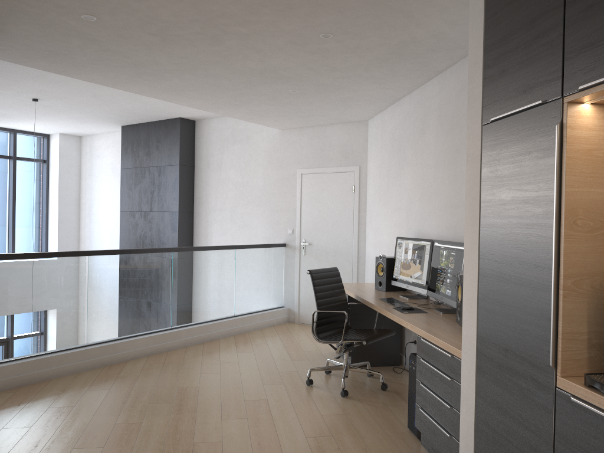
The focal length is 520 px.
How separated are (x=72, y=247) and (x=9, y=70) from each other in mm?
5137

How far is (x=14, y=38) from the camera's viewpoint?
3804mm

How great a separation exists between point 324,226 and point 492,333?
4603 mm

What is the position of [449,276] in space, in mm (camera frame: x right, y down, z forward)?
(1091, 374, 3879)

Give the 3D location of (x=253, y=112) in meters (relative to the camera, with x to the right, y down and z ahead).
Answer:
(-0.58, -1.36, 6.26)

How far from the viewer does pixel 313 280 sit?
4.51 metres

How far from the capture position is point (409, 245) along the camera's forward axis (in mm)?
4734

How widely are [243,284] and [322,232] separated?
1252 mm

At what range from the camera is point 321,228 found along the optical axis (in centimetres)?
700

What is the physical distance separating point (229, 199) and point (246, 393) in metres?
4.17

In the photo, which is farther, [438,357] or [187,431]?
[187,431]

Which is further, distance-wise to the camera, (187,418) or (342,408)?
(342,408)

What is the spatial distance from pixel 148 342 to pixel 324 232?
2694 mm

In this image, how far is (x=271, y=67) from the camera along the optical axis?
4.39 metres

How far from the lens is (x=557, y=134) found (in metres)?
1.97

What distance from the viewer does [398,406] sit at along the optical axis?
403 cm

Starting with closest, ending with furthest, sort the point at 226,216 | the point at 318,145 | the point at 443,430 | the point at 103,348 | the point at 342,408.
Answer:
the point at 443,430 < the point at 342,408 < the point at 103,348 < the point at 318,145 < the point at 226,216

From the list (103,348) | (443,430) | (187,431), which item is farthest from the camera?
(103,348)

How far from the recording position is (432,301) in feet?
14.7

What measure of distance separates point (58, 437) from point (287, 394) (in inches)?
67.1

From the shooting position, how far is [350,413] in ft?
12.7

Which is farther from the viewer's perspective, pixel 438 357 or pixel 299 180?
pixel 299 180

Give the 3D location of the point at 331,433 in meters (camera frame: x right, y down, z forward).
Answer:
(0.20, 1.38, 3.50)
